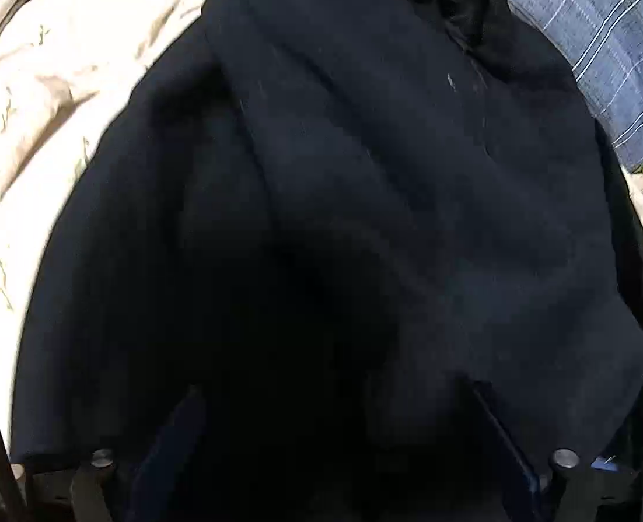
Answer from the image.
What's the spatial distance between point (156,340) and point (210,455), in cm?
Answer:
About 4.2 cm.
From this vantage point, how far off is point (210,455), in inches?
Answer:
About 4.1 in.
